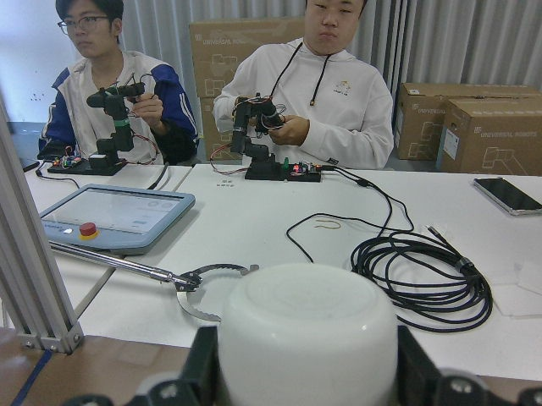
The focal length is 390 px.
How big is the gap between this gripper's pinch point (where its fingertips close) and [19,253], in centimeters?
35.1

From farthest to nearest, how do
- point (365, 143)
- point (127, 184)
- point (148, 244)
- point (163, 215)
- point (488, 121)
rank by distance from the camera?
point (488, 121), point (365, 143), point (127, 184), point (163, 215), point (148, 244)

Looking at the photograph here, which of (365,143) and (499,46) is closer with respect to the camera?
(365,143)

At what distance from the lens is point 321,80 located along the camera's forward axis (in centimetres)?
128.4

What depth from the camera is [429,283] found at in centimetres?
65.9

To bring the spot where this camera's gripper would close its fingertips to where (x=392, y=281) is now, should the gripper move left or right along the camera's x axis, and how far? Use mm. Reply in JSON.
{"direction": "right", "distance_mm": 183}

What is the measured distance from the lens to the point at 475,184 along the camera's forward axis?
96.4 cm

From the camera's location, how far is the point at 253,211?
0.881 meters

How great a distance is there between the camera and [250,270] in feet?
2.240

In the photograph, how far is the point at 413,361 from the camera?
12.5cm

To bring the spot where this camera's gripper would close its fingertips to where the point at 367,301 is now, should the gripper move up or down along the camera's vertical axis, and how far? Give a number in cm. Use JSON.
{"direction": "up", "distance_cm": 2.6}

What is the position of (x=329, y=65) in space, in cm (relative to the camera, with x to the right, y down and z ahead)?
(18.7, -45.2, 129.3)

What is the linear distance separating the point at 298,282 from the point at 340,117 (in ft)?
3.902

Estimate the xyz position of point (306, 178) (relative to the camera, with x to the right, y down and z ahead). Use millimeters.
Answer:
(87, -64, 1008)

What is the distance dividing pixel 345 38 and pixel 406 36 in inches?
75.48

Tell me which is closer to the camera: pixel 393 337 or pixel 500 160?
pixel 393 337

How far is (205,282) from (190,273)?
0.030m

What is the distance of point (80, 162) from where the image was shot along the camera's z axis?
3.656ft

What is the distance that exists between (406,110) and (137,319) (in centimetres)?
257.7

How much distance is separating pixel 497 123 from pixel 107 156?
2158 mm

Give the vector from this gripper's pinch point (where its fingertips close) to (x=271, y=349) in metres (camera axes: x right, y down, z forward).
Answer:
(-0.012, -0.017, -0.051)

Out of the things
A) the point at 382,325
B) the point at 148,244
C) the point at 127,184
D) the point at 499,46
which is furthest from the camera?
the point at 499,46

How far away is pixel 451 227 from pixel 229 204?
1.580ft

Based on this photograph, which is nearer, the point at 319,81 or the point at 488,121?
the point at 319,81

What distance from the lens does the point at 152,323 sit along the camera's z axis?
1.966 ft

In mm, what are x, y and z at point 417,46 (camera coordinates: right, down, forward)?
(1065, -1160, 2905)

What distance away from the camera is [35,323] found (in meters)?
0.439
